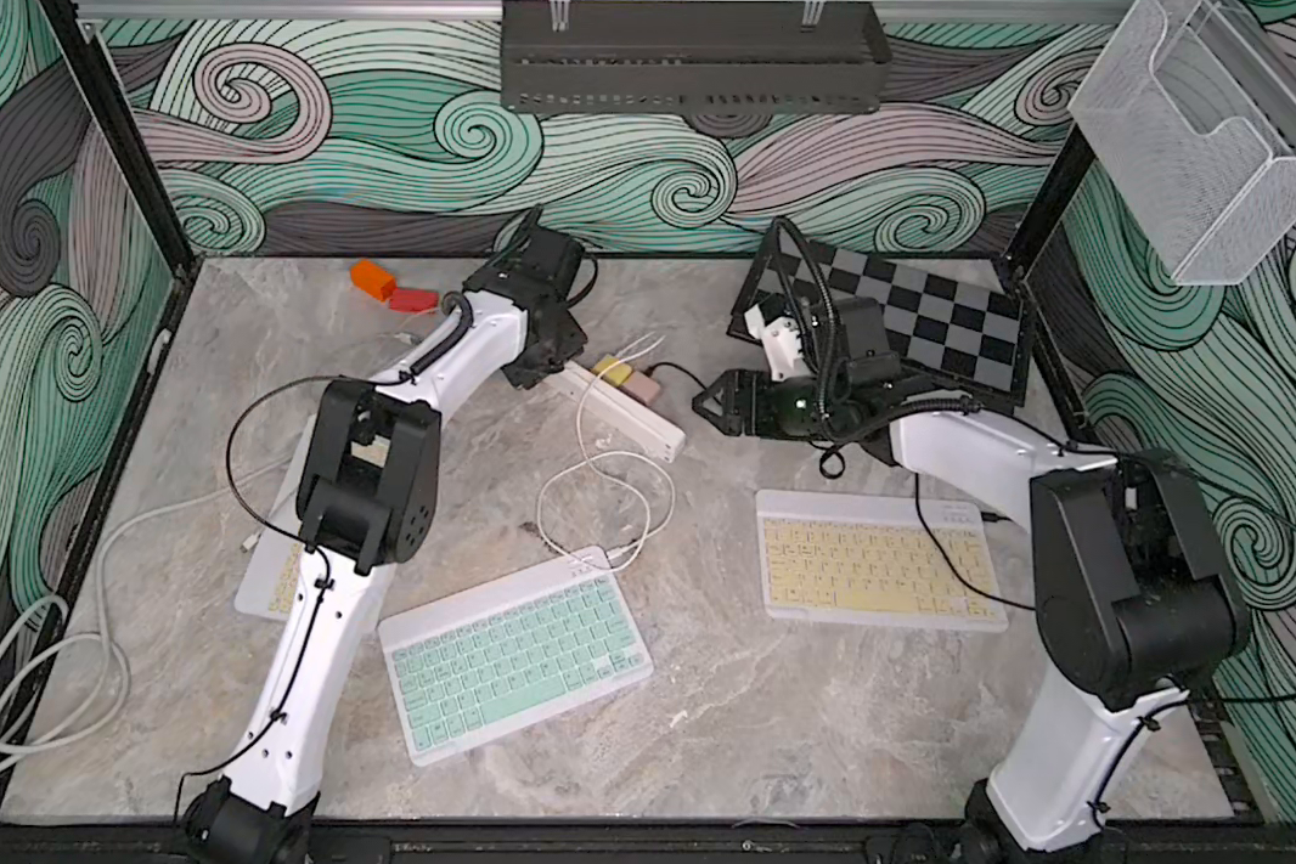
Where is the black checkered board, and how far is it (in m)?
(962, 328), 1.109 m
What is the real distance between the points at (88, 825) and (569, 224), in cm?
86.1
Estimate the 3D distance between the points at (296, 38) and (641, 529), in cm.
68.4
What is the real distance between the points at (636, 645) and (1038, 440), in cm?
45.4
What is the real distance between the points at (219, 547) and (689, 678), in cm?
51.7
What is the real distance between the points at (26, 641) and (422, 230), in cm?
67.0
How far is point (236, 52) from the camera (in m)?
1.043
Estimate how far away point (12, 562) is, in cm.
91.0
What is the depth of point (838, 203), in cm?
122.1
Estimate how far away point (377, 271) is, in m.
1.210
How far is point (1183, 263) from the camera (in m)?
0.815
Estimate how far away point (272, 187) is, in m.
1.186
